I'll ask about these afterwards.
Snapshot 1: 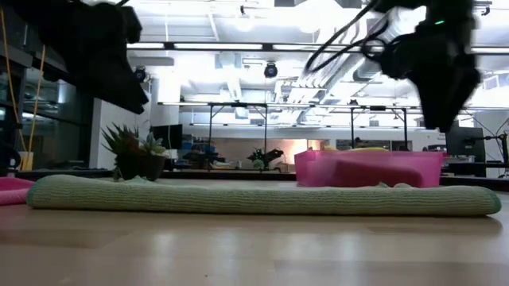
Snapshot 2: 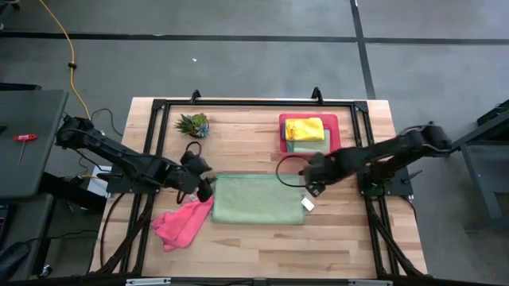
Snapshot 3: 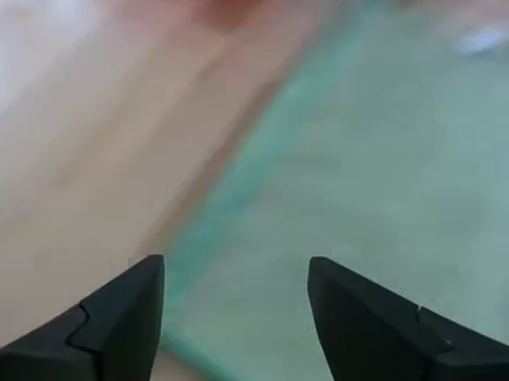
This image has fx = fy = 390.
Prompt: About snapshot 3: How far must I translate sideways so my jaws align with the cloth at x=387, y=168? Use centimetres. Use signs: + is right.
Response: 11.2

